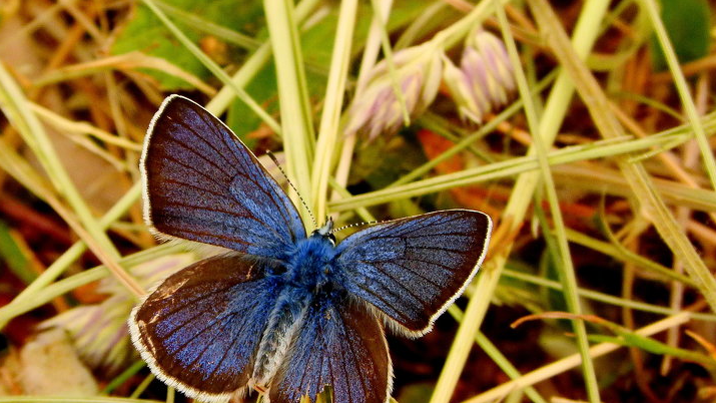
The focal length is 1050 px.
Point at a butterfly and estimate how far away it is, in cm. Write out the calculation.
Pixel: (283, 281)
Edge pixels: (146, 219), (417, 335)
Size in pixels = sqrt((417 - 146)^2 + (335 - 219)^2) = 295 px
Actual size: about 2.4 cm
Distance from the camera = focal length * actual size / size in pixels = 1050 * 2.4 / 295 = 8.5 cm
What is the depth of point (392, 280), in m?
0.09
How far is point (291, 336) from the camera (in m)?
0.09
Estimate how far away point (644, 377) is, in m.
0.11
